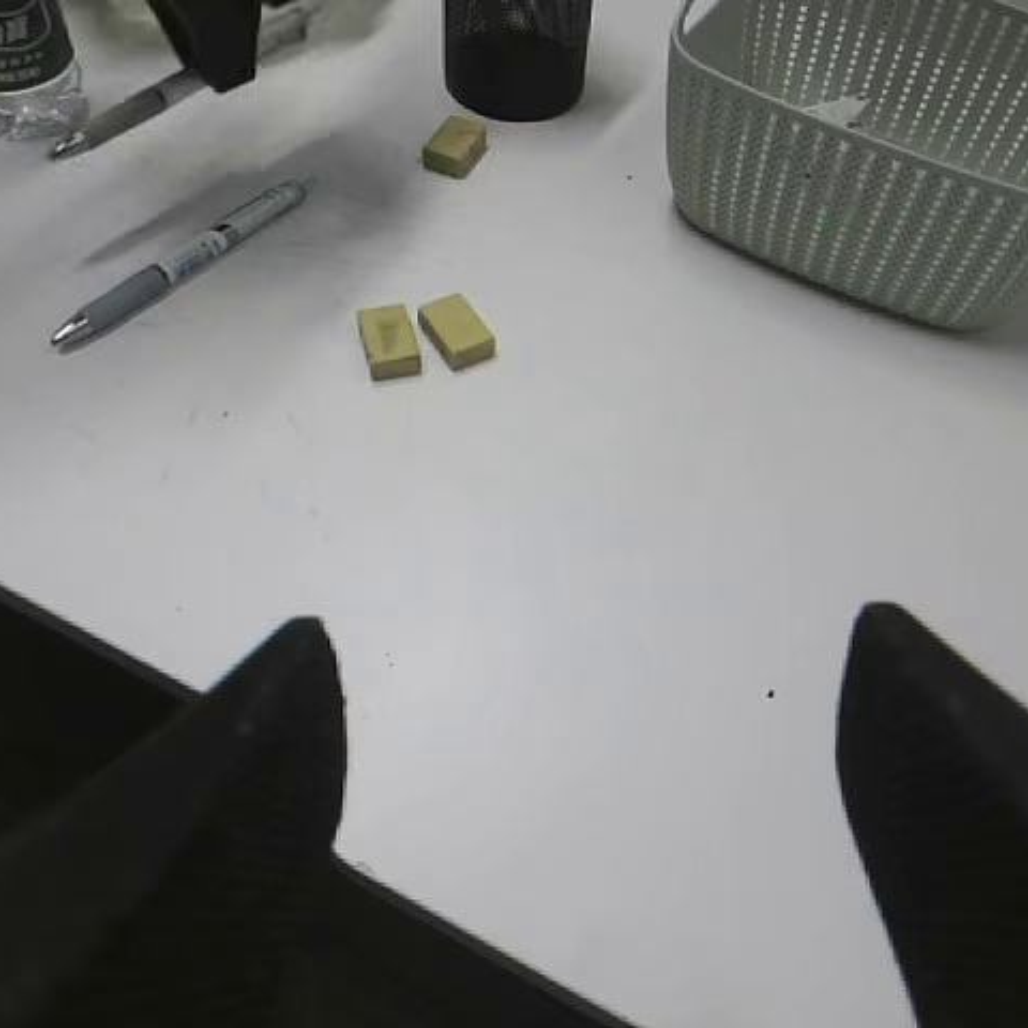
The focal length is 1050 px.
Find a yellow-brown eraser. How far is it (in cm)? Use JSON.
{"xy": [448, 320], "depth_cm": 45.9}
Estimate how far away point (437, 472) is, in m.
0.420
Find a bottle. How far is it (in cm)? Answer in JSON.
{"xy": [7, 52], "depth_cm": 48.0}
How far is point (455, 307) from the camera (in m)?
0.464
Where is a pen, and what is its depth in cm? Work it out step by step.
Location: (135, 294)
Edges: (55, 346), (307, 183)
Span in the image = √((307 - 55)² + (346 - 183)²) = 300 px
Real span ≈ 14.0 cm
Distance from the camera = focal length · real span / span in the image = 1050 · 14.0 / 300 = 49.0 cm
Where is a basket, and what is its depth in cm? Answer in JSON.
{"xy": [900, 150], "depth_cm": 42.9}
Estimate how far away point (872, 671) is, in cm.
11.0
